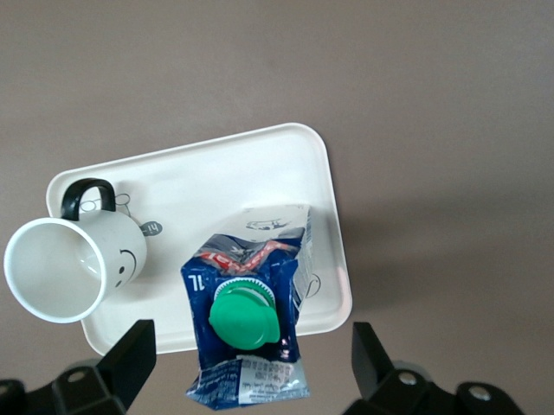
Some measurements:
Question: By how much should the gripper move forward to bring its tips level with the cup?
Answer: 174mm

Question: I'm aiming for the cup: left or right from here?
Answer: Left

